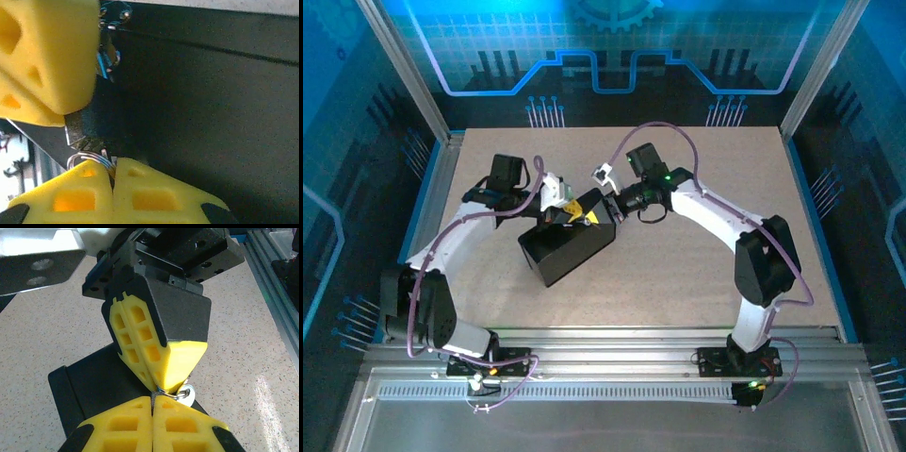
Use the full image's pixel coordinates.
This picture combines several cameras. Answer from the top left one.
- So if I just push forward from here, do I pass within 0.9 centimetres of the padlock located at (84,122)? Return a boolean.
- False
